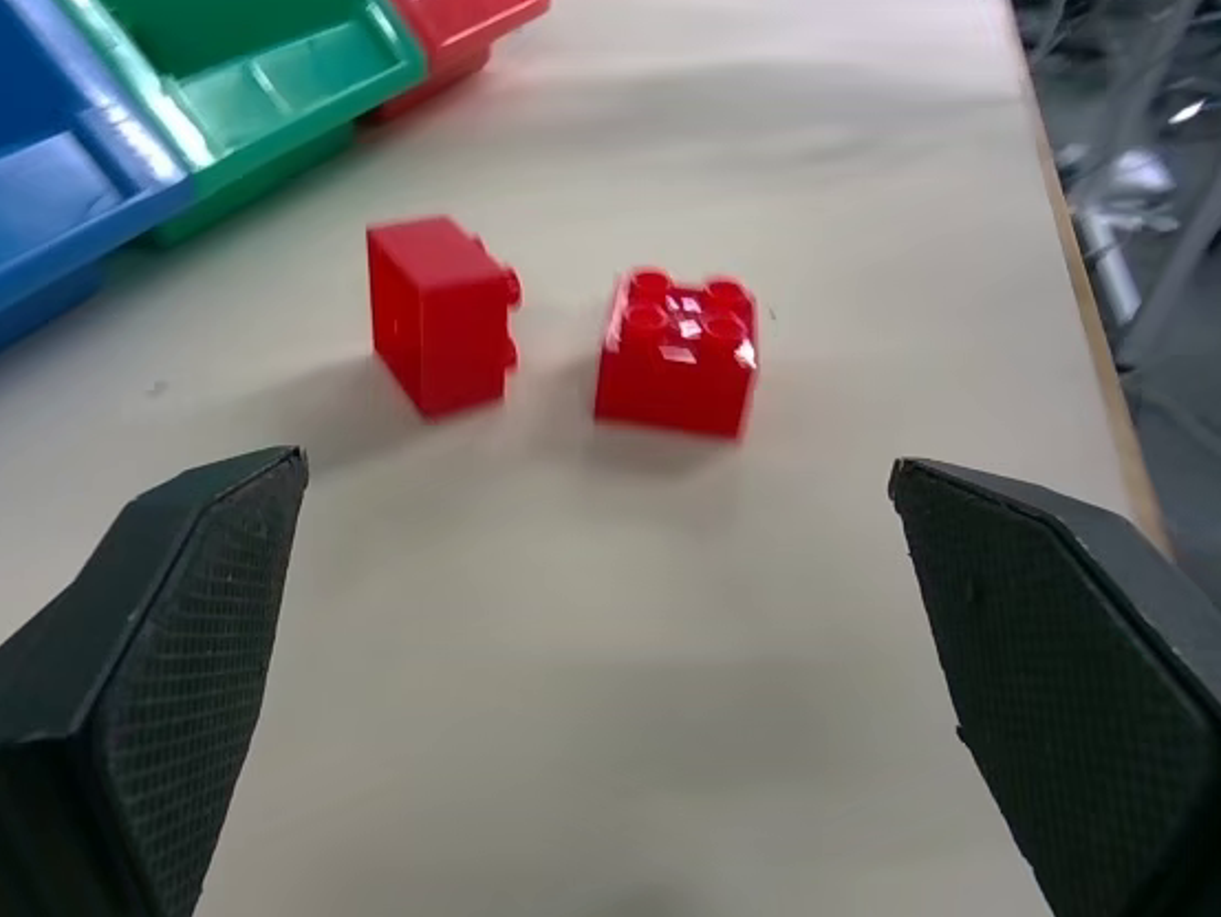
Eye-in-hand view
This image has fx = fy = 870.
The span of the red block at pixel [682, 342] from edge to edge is 31 mm.
